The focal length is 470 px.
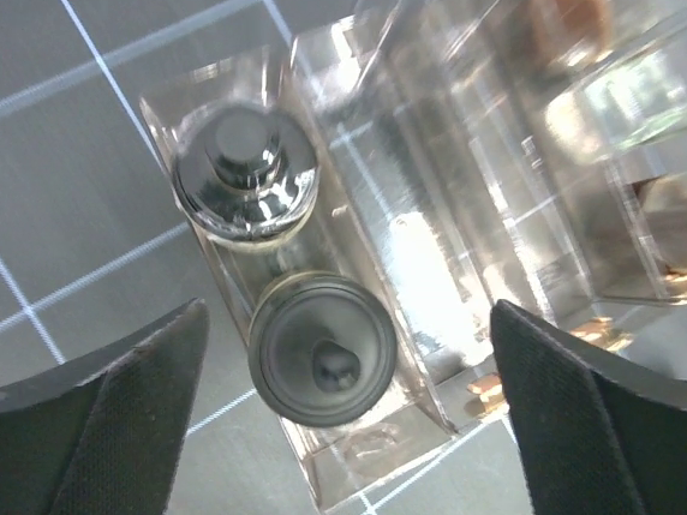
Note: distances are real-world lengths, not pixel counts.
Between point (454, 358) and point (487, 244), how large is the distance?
0.268 feet

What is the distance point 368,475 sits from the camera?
0.245 m

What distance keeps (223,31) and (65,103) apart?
0.103m

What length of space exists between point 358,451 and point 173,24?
28.0 cm

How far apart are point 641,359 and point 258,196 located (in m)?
0.323

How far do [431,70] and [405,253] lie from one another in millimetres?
128

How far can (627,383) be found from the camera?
8.0 centimetres

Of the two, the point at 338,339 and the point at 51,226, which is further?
the point at 51,226

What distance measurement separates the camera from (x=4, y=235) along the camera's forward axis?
0.269m

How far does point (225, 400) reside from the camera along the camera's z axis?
11.41 inches

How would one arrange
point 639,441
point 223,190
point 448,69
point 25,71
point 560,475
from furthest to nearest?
point 448,69, point 25,71, point 223,190, point 560,475, point 639,441

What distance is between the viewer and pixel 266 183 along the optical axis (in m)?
0.175

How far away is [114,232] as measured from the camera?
28.1cm

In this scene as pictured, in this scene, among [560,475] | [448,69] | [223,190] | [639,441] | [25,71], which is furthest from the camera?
[448,69]

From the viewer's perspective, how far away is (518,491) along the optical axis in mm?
326

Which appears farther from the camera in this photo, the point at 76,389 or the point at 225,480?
the point at 225,480

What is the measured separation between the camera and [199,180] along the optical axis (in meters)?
0.178

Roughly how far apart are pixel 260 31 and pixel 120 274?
0.174 metres

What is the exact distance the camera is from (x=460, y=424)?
1.042 ft

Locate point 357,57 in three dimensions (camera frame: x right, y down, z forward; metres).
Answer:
(0.009, -0.133, 0.310)

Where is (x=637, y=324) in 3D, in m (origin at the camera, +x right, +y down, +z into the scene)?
(0.223, 0.051, 0.348)

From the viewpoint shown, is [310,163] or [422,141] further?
[422,141]

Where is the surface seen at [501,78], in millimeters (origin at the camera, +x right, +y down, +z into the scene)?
(113, -128, 330)
